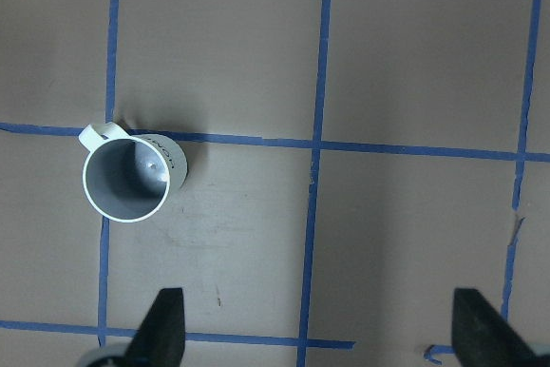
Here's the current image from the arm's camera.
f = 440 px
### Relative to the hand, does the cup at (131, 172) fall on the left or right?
Left.

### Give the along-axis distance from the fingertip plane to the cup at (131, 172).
35.8 centimeters.

